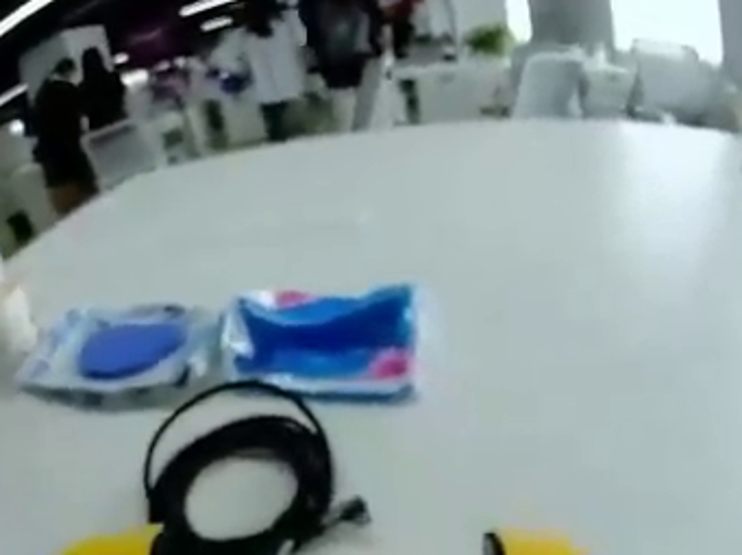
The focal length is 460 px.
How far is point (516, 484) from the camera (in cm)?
20.4
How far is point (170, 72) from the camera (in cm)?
307.5
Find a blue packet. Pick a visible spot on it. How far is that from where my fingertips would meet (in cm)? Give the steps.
Where the fingertips would meet: at (357, 520), depth ~ 12.8 cm
Blue packet: at (310, 344), depth ~ 31.2 cm
Forward = object depth - fingertip depth = 31.2 - 12.8 = 18.4 cm
Right of the fingertips ~ -1.8 cm
Down from the fingertips ~ -4.7 cm
Straight-line distance = sqrt(forward**2 + right**2 + down**2) = sqrt(18.4**2 + (-1.8)**2 + (-4.7)**2) = 19.1 cm
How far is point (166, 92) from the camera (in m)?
3.15
